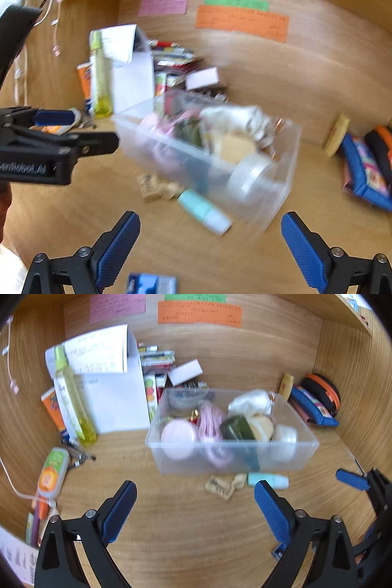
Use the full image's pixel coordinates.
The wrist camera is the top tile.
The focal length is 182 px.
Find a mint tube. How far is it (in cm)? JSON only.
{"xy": [204, 210], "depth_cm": 20.8}
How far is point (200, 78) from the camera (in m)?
0.347
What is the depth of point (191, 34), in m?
0.357
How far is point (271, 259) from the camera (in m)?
0.177
